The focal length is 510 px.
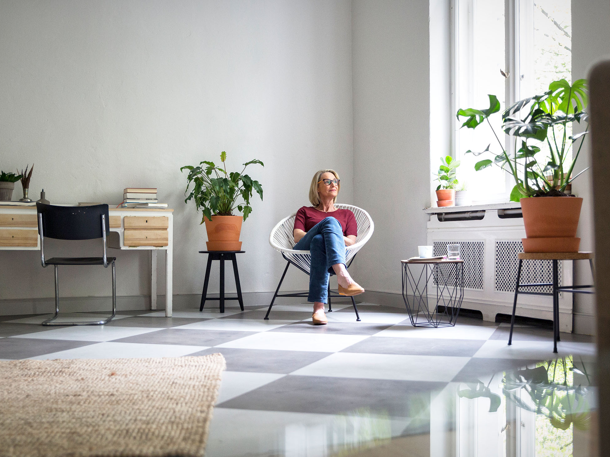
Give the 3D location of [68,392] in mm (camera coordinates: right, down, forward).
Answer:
(-701, 488, 1519)

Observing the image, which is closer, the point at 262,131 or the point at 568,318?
the point at 568,318

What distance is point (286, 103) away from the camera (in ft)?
14.4

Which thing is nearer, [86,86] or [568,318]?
[568,318]

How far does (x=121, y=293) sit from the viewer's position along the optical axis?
3892 mm

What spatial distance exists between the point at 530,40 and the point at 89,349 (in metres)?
3.10

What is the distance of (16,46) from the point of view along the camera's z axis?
12.2 ft

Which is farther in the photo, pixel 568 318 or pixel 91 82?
pixel 91 82

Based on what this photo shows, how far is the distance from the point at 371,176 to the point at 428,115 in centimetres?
82

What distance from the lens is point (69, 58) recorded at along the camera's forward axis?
3.84 m

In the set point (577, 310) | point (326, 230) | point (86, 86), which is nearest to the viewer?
point (577, 310)

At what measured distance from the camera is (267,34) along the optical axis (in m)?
4.34

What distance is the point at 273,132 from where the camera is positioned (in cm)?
433

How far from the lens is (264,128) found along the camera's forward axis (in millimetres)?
4298

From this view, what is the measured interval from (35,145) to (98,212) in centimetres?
97

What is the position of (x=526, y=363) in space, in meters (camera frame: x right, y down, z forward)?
(0.84, 0.52, 1.92)

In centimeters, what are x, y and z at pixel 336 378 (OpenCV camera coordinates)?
(11, 51, 174)

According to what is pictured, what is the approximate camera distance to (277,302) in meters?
4.32

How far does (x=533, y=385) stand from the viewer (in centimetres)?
159

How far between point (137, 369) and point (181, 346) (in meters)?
0.56

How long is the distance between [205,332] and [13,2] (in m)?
2.85

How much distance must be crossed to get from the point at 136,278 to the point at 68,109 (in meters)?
1.36

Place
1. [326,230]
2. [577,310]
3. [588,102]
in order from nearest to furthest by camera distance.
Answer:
[588,102] < [577,310] < [326,230]
